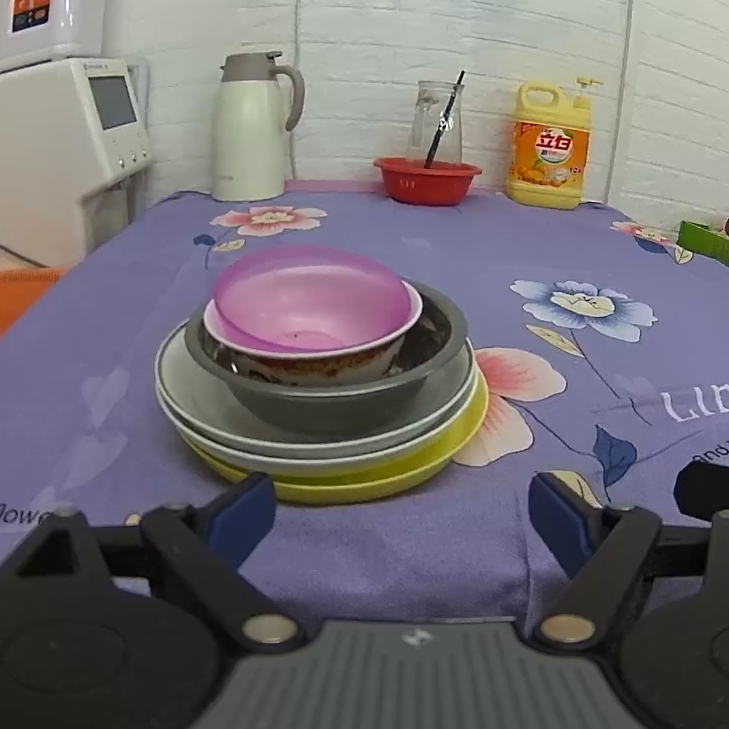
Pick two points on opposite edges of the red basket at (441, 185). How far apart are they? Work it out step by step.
Real size ≈ 14.5 cm
Opposite edges: (382, 178), (469, 186)
Size in the image = √((469 − 382)² + (186 − 178)²) = 87 px
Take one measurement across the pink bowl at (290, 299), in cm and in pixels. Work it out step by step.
Real size ≈ 10.3 cm
Opposite edges: (213, 301), (410, 301)
Size in the image = 410 − 213 = 197 px
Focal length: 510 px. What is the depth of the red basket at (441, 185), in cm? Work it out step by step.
Depth = focal length × real size ÷ size in the image = 510 × 14.5 ÷ 87 = 85.0 cm
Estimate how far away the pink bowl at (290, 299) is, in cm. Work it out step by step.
Depth = focal length × real size ÷ size in the image = 510 × 10.3 ÷ 197 = 26.7 cm
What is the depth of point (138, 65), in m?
0.730
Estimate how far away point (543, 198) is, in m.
0.903
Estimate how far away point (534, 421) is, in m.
0.299
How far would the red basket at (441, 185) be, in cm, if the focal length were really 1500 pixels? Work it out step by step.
Depth = focal length × real size ÷ size in the image = 1500 × 14.5 ÷ 87 = 250.0 cm
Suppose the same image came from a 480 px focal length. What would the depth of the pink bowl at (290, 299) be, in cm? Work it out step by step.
Depth = focal length × real size ÷ size in the image = 480 × 10.3 ÷ 197 = 25.1 cm
